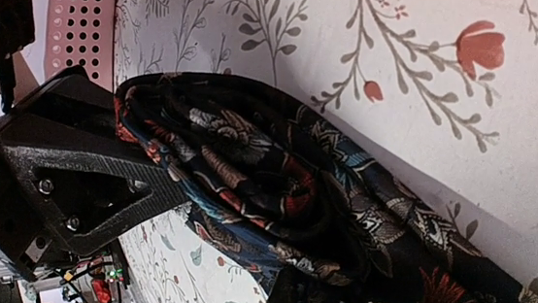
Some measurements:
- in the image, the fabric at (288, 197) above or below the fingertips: above
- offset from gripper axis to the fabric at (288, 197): 3 mm to the left, then 28 mm up
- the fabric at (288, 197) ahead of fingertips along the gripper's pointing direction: 6 mm
